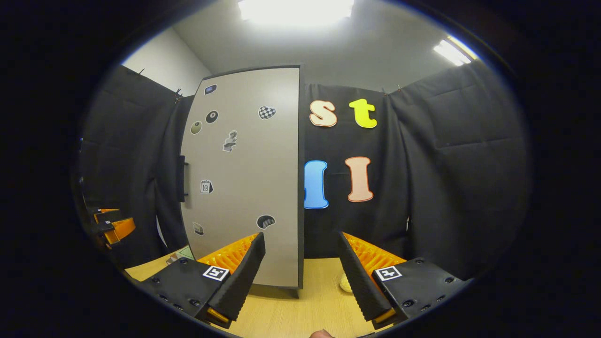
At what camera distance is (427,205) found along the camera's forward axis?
59.7cm

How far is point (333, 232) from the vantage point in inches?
33.28

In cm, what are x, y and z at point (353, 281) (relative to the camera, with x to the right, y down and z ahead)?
(3.8, 9.0, 7.6)

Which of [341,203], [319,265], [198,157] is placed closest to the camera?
[198,157]

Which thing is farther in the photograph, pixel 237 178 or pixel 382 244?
pixel 382 244

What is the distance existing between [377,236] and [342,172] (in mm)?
538

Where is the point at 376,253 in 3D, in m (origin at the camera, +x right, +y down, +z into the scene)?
(0.059, 0.071, 0.091)

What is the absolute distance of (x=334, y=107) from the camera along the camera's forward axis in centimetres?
98.1

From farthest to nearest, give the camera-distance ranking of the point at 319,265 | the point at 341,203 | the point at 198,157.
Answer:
1. the point at 341,203
2. the point at 319,265
3. the point at 198,157

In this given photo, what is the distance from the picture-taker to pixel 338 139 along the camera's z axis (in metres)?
0.92

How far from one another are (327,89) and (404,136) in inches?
28.46

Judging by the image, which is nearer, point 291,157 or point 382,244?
point 291,157

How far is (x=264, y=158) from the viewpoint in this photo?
1.226 feet

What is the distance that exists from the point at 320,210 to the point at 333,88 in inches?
41.62

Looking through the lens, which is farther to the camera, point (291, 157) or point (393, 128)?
point (393, 128)

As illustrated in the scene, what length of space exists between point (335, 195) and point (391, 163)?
444mm

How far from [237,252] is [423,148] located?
100.0 cm

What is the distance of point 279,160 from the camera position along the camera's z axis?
37.4cm

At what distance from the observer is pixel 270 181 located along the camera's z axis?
1.217 feet

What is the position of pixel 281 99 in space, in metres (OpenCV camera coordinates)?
(-0.056, -0.242, 0.387)

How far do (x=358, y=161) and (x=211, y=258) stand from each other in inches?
36.85

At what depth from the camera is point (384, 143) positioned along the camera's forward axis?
904mm

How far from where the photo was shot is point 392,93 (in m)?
0.90
